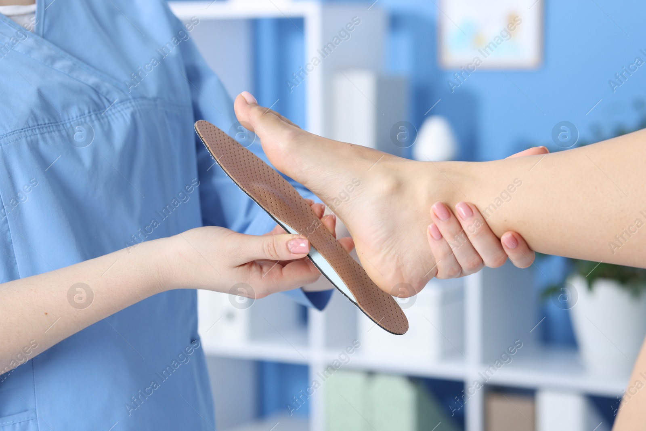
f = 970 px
Q: How far is pixel (378,194) to the orthopedic insole at (302,225)?
A: roughly 0.087 meters
Q: How far back from the lens is pixel (155,129)?
A: roughly 0.800 meters
Q: Between pixel (280,179) and pixel (155,129), how far is it?
A: roughly 0.117 meters
Q: How far does the camera sit from the orthopedic insole at (302,225)?
A: roughly 0.797 meters
Q: So how far away from us is pixel (280,179) in this picture?
A: roughly 0.843 meters
Q: I want to know how far pixel (378,194) is from the camera.
A: roughly 0.849 meters
